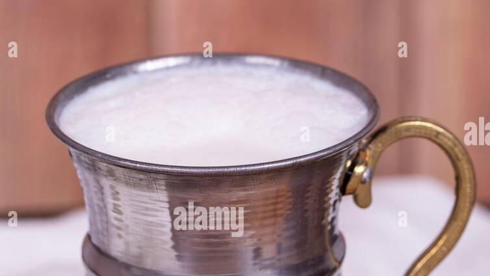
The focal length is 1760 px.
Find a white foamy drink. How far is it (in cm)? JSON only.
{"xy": [212, 113], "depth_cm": 45.5}
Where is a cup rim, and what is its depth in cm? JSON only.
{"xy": [200, 60], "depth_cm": 48.4}
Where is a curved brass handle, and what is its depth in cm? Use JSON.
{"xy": [442, 239], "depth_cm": 46.6}
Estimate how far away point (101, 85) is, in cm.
47.3
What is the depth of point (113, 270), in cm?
44.4
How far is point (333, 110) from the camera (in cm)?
45.4
